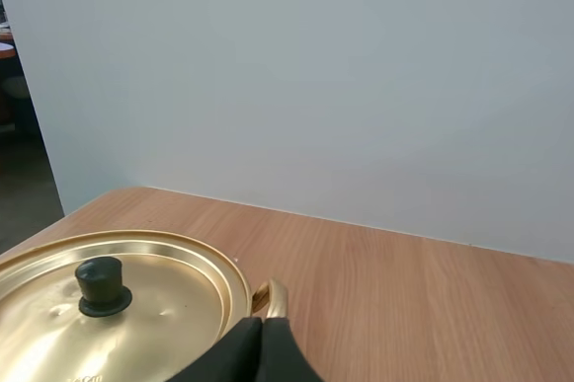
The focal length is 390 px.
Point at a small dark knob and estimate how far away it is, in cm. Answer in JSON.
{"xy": [103, 286], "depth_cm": 20.9}
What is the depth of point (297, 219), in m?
0.495
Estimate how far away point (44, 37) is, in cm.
45.3
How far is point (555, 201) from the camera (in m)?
0.440
